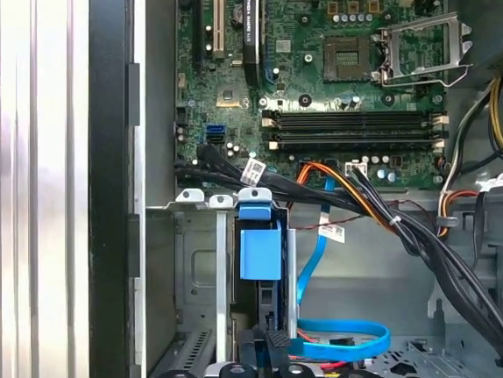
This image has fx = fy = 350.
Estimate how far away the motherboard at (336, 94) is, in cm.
31.9
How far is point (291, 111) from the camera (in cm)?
31.9
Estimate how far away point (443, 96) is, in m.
0.309
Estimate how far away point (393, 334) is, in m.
0.330
